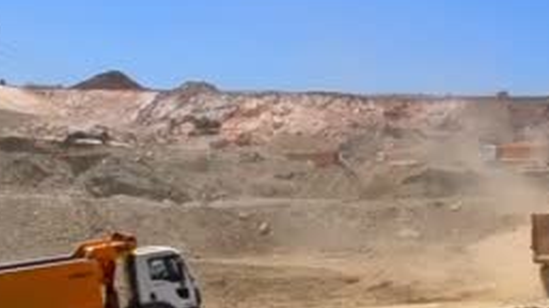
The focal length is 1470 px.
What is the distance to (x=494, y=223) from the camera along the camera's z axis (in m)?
55.2

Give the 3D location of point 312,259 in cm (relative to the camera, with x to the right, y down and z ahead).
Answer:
(130, 357, 4968)

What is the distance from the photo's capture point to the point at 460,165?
68814 mm

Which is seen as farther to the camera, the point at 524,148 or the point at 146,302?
the point at 524,148

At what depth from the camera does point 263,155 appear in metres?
67.3

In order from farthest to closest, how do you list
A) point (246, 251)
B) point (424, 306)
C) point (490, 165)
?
point (490, 165) → point (246, 251) → point (424, 306)

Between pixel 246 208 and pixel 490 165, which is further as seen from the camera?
pixel 490 165

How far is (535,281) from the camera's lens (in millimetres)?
42147

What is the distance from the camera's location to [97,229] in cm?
4676

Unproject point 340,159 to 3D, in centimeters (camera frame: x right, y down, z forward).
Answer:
(317, 26, 7088)

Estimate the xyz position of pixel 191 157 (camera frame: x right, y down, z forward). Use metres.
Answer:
(-3.57, 0.14, 62.80)

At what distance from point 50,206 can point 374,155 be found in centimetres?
3156

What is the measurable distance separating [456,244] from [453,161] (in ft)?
62.8

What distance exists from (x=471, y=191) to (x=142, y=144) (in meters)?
17.5

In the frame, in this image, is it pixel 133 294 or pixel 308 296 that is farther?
pixel 308 296

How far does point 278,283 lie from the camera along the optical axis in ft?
141

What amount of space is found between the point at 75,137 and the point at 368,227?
17.0 m

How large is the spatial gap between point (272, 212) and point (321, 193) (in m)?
6.91

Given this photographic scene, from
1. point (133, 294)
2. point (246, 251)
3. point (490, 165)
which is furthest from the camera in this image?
point (490, 165)

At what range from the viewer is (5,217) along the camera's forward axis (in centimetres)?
4540

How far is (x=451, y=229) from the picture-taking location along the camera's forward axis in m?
54.7

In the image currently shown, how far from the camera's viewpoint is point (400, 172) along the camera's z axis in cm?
6522

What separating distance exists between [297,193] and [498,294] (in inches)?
821
